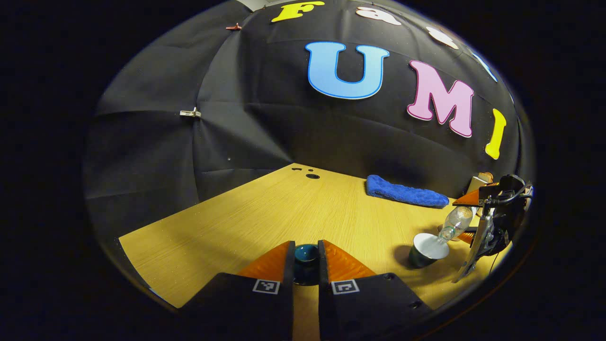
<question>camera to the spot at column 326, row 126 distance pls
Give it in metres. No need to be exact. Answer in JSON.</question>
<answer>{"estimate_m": 0.57}</answer>
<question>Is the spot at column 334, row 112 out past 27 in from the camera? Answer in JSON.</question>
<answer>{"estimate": false}</answer>
